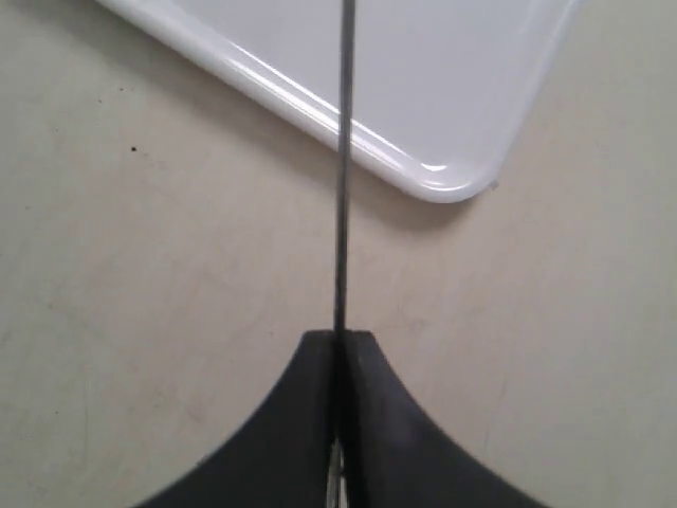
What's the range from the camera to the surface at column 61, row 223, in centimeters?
19.5

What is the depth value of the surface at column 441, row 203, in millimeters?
232

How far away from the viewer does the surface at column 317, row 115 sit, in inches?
8.6

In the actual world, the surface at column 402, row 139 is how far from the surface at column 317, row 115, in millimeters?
39

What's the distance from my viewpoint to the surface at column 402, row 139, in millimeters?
230

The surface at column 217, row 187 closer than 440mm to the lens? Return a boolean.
true

